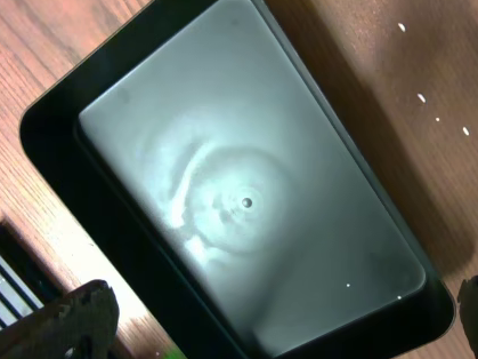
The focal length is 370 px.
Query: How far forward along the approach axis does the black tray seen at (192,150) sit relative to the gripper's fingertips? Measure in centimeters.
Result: approximately 17.7 centimeters
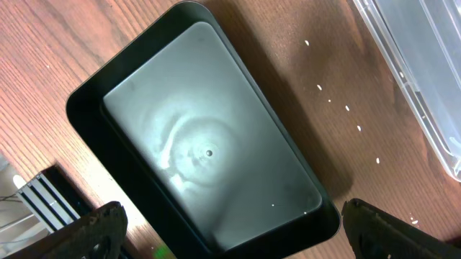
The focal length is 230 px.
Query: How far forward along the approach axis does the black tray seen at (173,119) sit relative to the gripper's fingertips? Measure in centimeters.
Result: approximately 17.8 centimeters
